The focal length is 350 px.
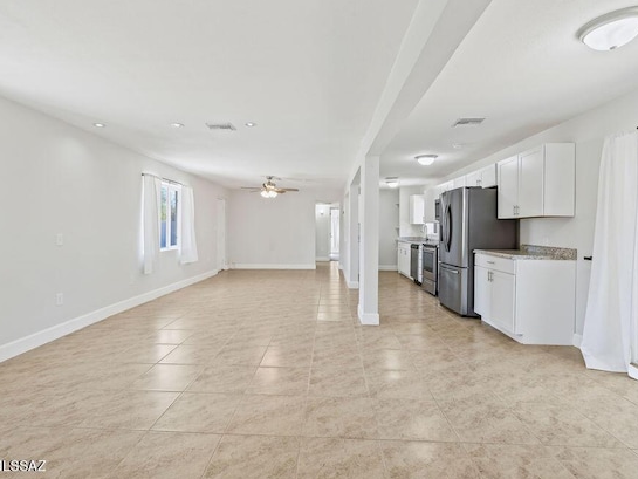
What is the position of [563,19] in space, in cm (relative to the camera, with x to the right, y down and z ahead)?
(142, -128, 203)

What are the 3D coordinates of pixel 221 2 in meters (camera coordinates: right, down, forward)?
(-0.53, -1.28, 1.88)

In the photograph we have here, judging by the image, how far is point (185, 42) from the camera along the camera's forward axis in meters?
2.29

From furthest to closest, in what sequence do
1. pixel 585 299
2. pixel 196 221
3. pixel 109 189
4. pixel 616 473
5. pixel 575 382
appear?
pixel 196 221 → pixel 109 189 → pixel 585 299 → pixel 575 382 → pixel 616 473

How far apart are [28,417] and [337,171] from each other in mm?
5958

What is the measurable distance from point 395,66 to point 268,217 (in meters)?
8.54

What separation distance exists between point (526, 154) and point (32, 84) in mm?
5125

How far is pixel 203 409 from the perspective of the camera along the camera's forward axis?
2.39 m

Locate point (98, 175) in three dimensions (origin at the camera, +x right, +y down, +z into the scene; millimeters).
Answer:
(-2955, -864, 4630)

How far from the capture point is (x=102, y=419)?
7.33 feet

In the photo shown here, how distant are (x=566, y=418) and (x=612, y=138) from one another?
251 centimetres

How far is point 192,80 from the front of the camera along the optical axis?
9.39ft

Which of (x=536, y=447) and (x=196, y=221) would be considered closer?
(x=536, y=447)

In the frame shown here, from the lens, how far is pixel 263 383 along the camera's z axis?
9.16ft

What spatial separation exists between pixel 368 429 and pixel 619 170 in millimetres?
3144

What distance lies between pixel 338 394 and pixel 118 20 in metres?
2.85

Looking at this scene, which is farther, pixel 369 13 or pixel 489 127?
pixel 489 127

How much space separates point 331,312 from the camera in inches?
207

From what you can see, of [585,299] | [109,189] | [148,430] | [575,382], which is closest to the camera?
[148,430]

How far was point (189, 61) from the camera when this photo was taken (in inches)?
100

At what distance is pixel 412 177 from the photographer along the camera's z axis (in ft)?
26.1

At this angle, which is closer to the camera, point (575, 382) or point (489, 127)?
point (575, 382)

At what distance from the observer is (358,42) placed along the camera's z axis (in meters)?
2.25
